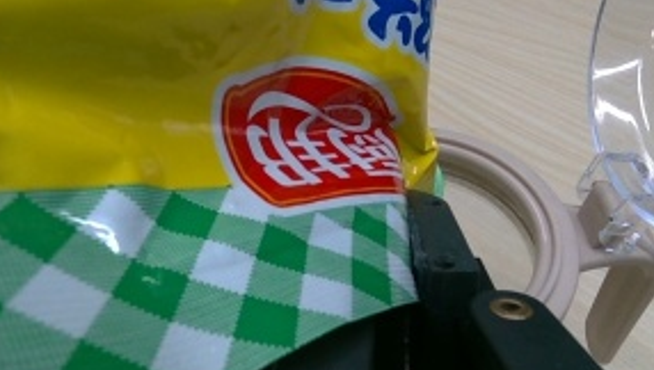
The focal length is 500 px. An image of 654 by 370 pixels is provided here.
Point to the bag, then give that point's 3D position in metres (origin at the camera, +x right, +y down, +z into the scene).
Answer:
[213, 302], at (-0.014, 0.015, 0.064)

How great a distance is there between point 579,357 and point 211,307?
4.7cm

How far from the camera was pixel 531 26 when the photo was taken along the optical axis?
1.229 ft

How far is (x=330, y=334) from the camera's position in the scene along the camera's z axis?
0.219 ft

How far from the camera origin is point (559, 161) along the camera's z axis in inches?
10.56

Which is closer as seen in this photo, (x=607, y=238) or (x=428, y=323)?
(x=428, y=323)

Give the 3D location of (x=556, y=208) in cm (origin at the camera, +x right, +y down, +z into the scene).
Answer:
(5.8, 0.6, 12.2)

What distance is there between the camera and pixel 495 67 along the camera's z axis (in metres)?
0.337

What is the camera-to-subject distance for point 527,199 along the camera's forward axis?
0.126 m

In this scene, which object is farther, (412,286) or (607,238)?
(607,238)

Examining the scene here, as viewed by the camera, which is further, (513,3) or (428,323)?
(513,3)

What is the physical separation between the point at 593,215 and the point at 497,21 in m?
0.301

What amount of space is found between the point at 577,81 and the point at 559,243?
0.813ft

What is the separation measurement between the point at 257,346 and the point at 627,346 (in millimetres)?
188

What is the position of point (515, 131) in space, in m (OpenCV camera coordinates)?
(0.111, -0.032, 0.288)

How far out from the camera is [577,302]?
8.12 inches

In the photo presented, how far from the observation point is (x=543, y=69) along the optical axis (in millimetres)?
333

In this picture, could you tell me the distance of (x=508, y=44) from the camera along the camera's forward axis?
356 millimetres
